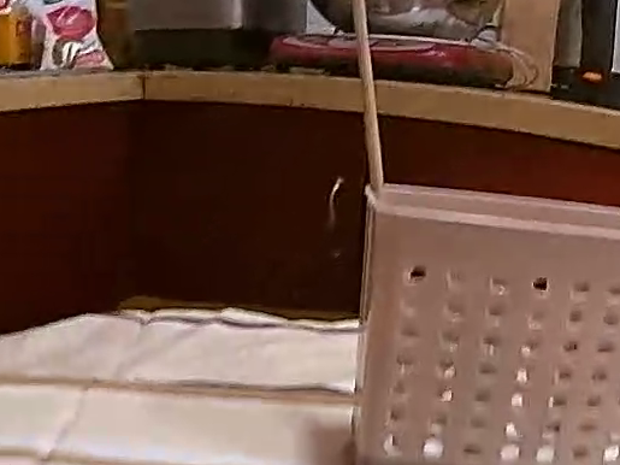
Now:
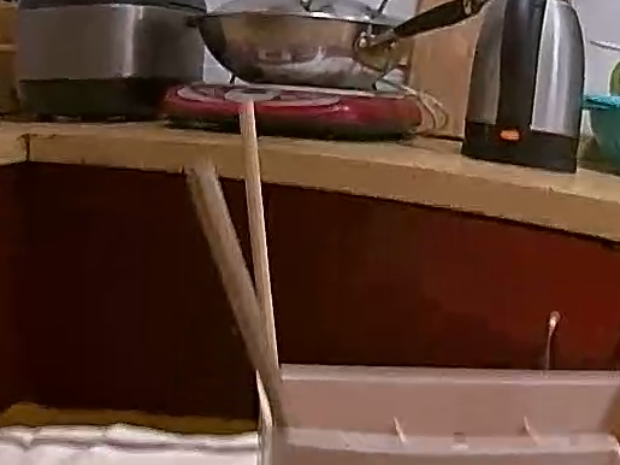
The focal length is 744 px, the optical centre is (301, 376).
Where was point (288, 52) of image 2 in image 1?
[386, 4]
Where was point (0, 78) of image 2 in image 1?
[114, 32]
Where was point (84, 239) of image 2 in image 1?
[196, 171]
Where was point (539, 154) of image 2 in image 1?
out of view
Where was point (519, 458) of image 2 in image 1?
[582, 243]
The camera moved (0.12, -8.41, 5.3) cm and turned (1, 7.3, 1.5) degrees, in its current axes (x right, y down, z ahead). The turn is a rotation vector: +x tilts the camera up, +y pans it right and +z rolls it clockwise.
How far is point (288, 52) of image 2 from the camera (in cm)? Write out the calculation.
Same point in image 1: (386, 4)
Lens distortion: too large to triangulate
Depth ~ 92.5 cm
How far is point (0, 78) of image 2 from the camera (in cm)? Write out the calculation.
Same point in image 1: (114, 32)
Lens distortion: too large to triangulate
Depth ~ 108.5 cm
